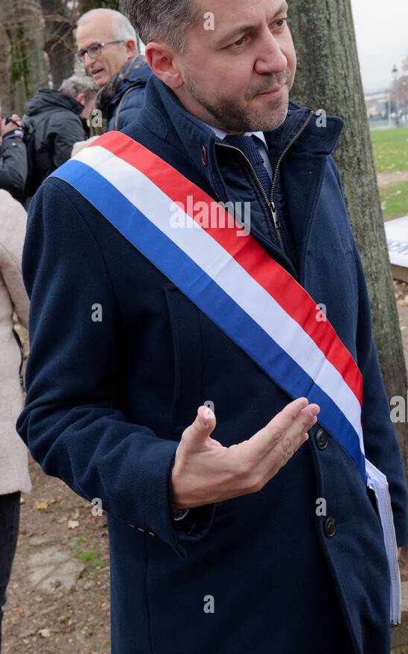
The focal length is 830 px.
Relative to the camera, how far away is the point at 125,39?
13.4 feet

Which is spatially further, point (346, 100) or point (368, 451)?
point (346, 100)

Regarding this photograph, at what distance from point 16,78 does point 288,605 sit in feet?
41.4

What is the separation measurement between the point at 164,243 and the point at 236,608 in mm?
765

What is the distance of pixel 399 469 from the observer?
7.24 feet

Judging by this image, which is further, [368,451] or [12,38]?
[12,38]

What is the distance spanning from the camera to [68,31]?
490 inches

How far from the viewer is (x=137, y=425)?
1.63 metres

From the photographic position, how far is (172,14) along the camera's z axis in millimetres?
1689

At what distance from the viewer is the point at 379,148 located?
35.0 m

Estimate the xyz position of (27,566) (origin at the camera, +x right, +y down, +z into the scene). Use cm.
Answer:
(-95, 128, 460)

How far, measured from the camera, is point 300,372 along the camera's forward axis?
5.90 ft

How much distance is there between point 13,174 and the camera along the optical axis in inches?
226

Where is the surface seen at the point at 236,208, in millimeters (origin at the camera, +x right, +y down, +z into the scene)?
(69, -252, 1759)

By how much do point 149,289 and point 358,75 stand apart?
2.31 metres

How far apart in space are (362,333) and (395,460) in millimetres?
341

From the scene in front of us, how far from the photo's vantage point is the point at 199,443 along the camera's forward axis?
143 centimetres

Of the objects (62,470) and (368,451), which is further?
(368,451)

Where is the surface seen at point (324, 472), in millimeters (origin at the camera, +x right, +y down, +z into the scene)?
(254, 303, 1783)

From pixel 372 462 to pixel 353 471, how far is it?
322 millimetres

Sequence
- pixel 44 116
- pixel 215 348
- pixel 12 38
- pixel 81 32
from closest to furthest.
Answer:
pixel 215 348 < pixel 81 32 < pixel 44 116 < pixel 12 38

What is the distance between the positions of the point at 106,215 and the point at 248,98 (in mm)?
383

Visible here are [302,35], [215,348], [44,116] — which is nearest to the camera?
[215,348]
